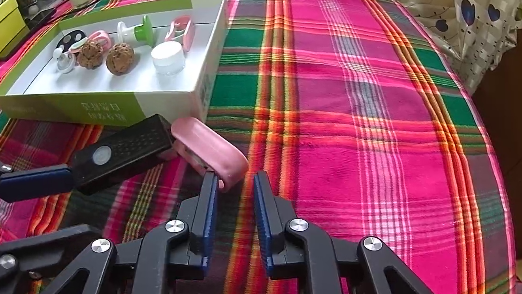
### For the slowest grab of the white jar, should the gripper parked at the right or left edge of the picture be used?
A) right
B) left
A

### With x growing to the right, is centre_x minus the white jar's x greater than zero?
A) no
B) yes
B

